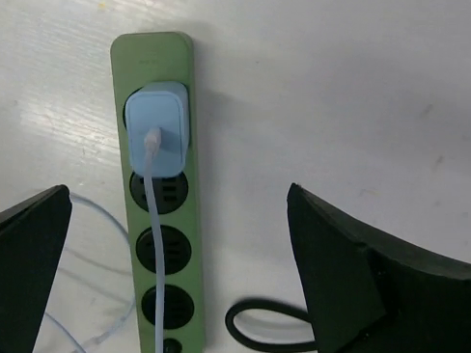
Operator: In this wrist-cam shot, is the strip located at (x=158, y=54) on the left or the right side of the fingers?
A) left
B) right
Robot: A
Operator: lateral offset of the plug located at (x=156, y=131) from the gripper fingers? Roughly is fine.
Robot: 0.01 m to the left.
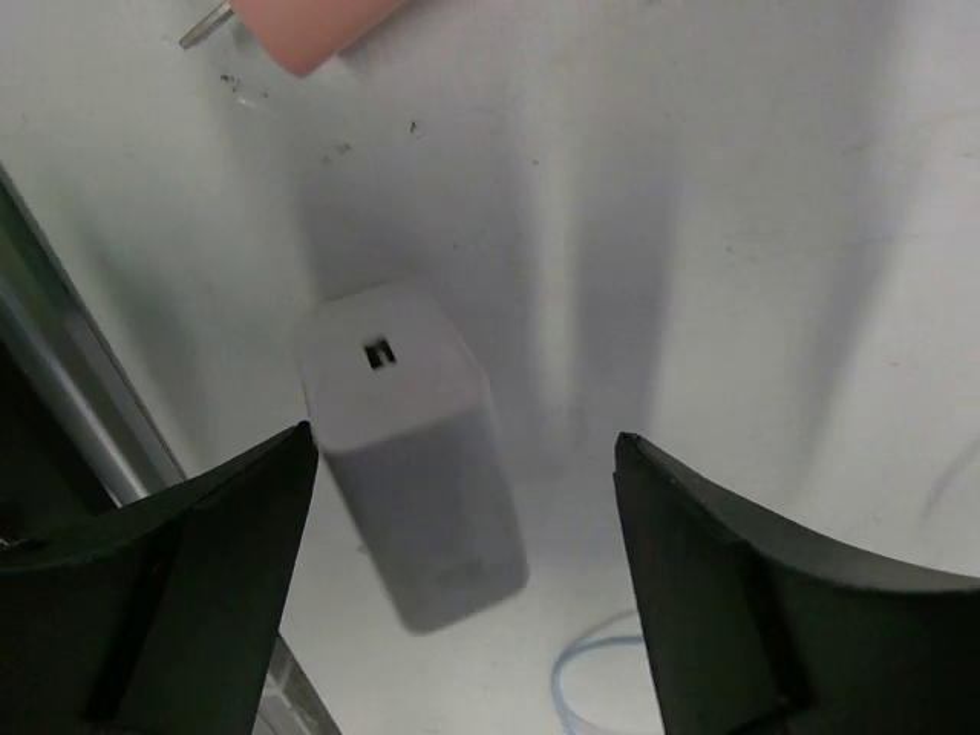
Operator: In this wrist-cam shot, is the pink plug located at (x=316, y=23) on the left or the right side of the fingers?
A) right
B) left
Robot: B
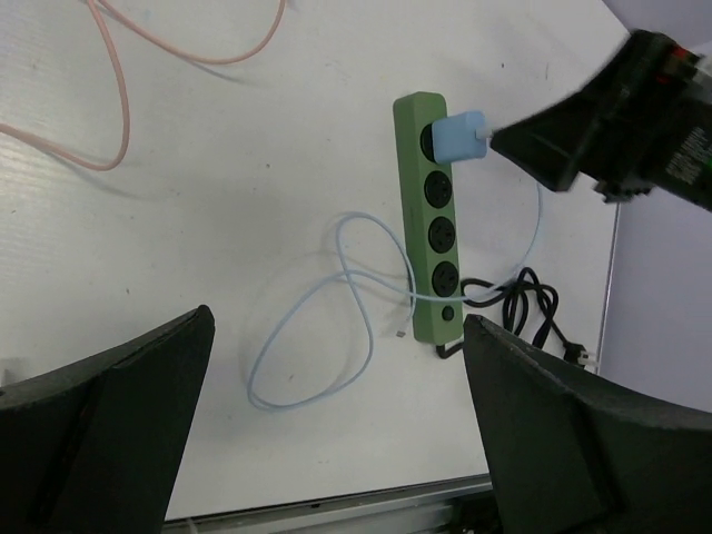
Operator: In this wrist-cam shot, is the green power strip located at (x=409, y=223) on the left or the right side of the fingers?
A) left
B) right
Robot: B
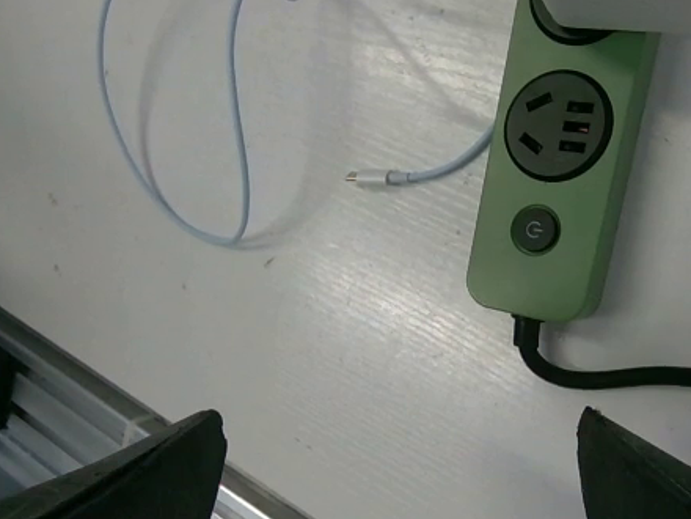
Operator: In this wrist-cam shot, is the white plug located at (x=635, y=0) on the left or the right side of the fingers?
A) left
B) right
Robot: B
